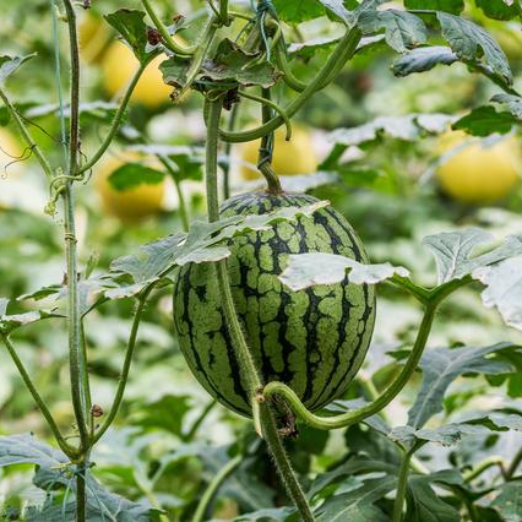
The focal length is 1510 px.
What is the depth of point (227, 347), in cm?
115.6
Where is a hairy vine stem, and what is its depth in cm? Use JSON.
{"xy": [238, 332], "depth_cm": 113.1}
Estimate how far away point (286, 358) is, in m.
1.166
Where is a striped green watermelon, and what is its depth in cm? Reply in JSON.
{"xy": [275, 311], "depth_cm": 115.7}
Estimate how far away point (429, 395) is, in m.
1.415
